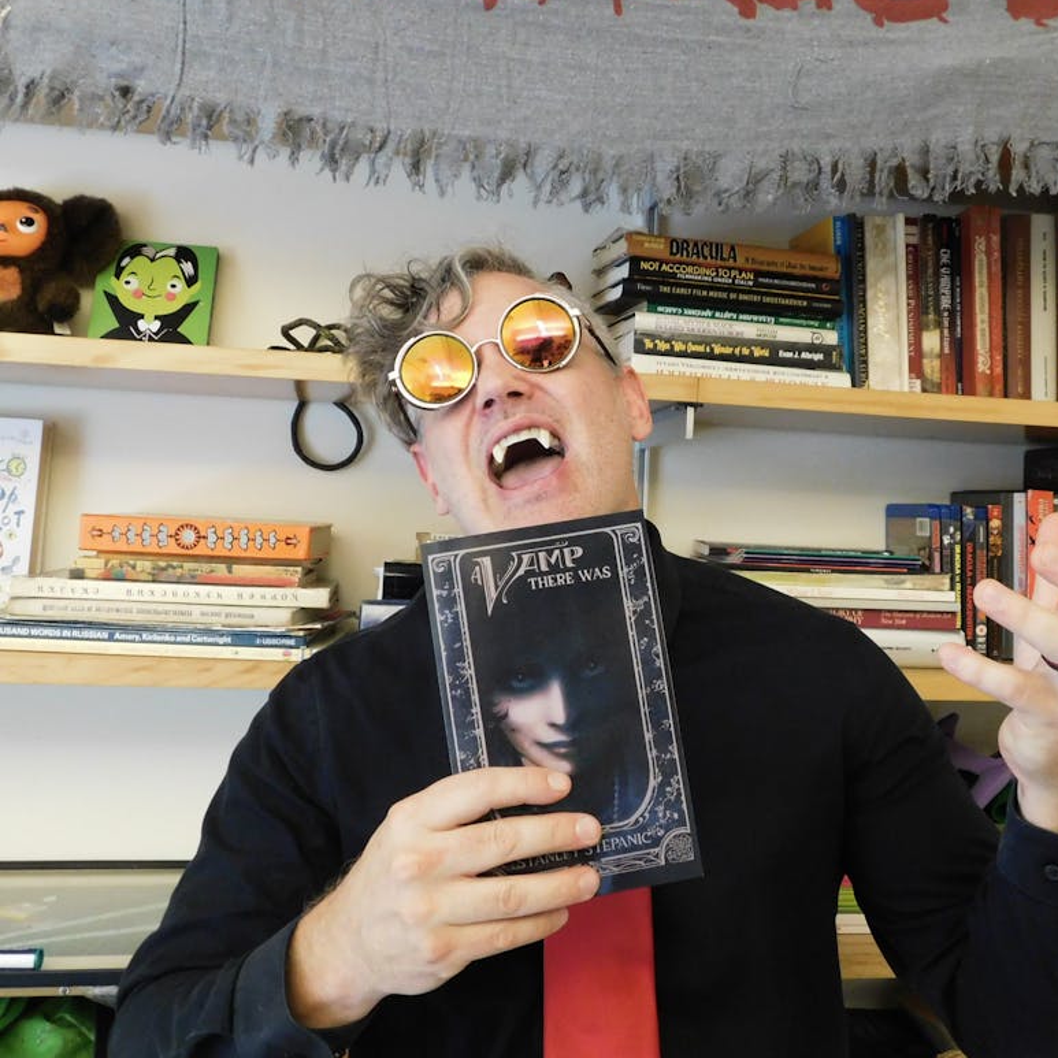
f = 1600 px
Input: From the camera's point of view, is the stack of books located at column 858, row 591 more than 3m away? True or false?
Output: False.
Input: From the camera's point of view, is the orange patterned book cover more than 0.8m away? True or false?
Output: True.
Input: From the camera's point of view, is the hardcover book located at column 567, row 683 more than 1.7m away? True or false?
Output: False.
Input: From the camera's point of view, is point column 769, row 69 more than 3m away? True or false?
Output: False.
